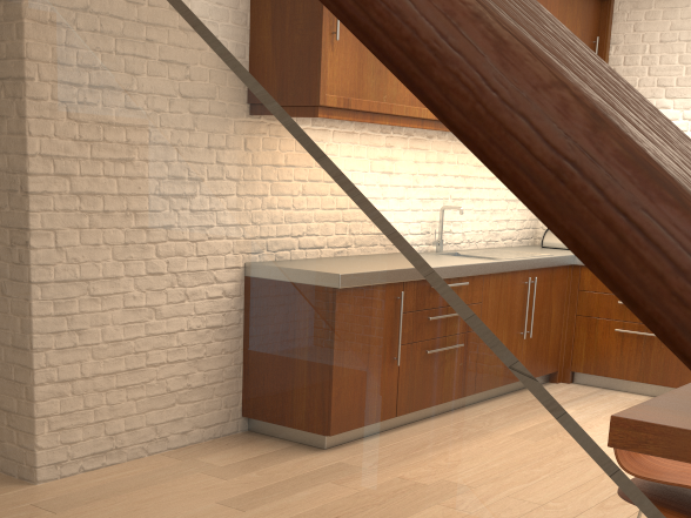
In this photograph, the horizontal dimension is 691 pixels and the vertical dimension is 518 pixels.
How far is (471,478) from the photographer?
425 mm

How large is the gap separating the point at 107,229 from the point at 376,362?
183 mm

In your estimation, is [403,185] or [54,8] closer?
[54,8]

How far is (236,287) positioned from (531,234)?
7661 mm

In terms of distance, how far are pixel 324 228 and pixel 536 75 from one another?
0.45ft

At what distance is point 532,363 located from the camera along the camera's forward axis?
22.6 feet

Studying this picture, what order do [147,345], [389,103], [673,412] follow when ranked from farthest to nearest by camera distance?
[389,103] > [673,412] > [147,345]

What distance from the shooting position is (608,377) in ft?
23.5

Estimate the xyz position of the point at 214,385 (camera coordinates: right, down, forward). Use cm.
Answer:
(-7, 6, 51)

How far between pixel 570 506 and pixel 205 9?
486 centimetres

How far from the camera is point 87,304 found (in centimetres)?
57

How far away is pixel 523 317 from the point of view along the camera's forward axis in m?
6.71

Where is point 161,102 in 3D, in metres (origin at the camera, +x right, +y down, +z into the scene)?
(-0.09, -0.08, 0.52)

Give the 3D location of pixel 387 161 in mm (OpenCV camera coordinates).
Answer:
(252, -575, 6356)

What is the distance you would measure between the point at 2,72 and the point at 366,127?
5.60m

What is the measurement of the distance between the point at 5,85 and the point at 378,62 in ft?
16.3

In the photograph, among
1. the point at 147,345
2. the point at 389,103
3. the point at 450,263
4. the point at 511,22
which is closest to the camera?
the point at 511,22

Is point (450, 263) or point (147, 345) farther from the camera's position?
point (450, 263)

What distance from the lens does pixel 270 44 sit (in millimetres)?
5215

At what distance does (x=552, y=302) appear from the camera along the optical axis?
704 cm

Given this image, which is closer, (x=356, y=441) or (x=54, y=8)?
(x=356, y=441)

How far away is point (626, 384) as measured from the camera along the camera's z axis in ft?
23.2

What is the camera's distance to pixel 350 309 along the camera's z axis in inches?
18.0
